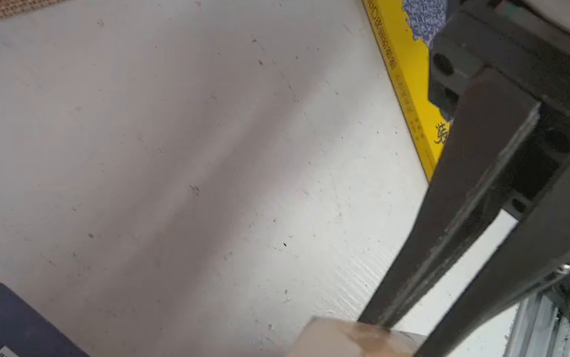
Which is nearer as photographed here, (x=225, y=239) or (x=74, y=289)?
(x=74, y=289)

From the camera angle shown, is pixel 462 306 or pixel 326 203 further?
pixel 326 203

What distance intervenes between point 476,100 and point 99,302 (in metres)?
0.183

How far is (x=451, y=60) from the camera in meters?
0.154

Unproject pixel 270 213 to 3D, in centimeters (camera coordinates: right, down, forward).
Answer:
(-0.8, 2.2, 27.6)

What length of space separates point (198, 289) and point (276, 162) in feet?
0.302

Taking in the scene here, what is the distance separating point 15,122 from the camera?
224 mm

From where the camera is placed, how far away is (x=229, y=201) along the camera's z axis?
266 millimetres

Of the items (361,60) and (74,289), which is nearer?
(74,289)

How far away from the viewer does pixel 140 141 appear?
0.825ft

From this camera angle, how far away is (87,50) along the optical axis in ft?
0.829

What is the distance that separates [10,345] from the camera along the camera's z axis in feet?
0.580

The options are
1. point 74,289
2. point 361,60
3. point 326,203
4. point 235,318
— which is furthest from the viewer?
point 361,60

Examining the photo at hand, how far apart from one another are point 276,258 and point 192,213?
0.056m

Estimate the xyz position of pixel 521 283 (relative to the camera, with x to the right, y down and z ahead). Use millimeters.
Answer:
(67, 28, 123)

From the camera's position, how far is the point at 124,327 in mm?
217

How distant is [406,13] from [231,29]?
0.528ft

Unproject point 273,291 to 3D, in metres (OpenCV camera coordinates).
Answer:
(-0.006, 0.064, 0.261)

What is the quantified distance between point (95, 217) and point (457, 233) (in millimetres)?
172

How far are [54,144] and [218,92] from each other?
98 millimetres

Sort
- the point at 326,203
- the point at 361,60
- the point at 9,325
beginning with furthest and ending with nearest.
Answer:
the point at 361,60 > the point at 326,203 > the point at 9,325

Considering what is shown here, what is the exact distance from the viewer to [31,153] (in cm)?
22.2

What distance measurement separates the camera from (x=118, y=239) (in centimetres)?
22.9
